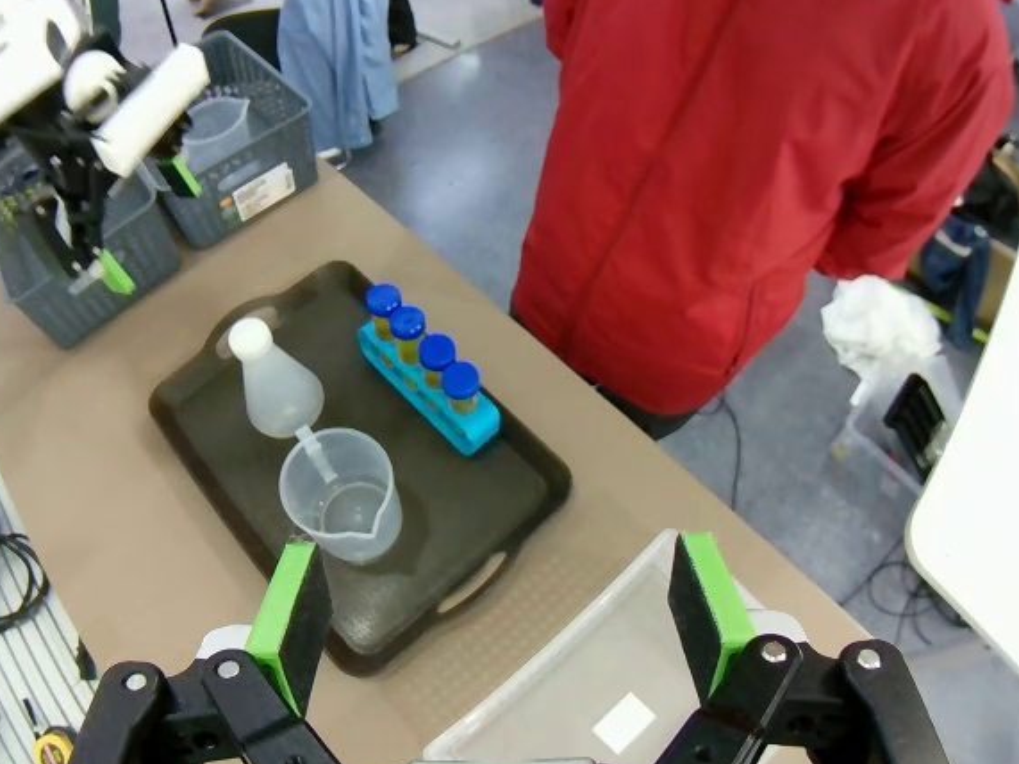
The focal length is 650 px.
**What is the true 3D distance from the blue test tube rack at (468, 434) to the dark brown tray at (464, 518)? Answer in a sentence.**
As the crow flies, the blue test tube rack at (468, 434) to the dark brown tray at (464, 518) is 8.4 cm.

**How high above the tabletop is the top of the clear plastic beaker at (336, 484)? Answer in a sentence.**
The top of the clear plastic beaker at (336, 484) is 12.0 cm above the tabletop.

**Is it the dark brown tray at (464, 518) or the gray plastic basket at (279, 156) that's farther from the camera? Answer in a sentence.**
Between the dark brown tray at (464, 518) and the gray plastic basket at (279, 156), the object deeper in the scene is the gray plastic basket.

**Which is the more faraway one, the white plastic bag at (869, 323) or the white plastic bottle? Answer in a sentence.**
Between the white plastic bag at (869, 323) and the white plastic bottle, the greater distance from the camera belongs to the white plastic bag.

